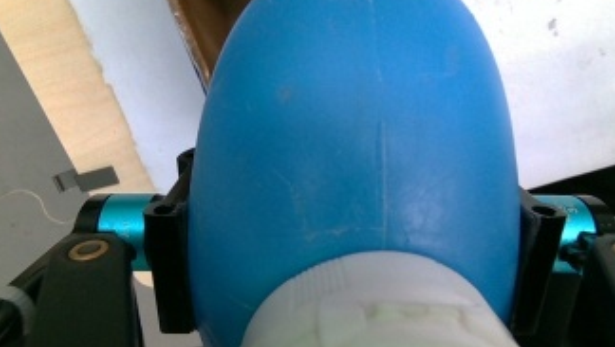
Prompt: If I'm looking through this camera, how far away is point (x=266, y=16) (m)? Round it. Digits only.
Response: 0.08

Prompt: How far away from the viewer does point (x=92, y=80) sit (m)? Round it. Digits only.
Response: 0.39

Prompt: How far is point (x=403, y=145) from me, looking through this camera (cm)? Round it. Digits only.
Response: 7

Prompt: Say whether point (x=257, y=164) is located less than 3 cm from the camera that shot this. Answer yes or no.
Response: No

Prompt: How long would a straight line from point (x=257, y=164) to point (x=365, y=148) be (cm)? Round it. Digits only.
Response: 2

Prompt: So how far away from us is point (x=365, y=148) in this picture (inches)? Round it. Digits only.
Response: 3

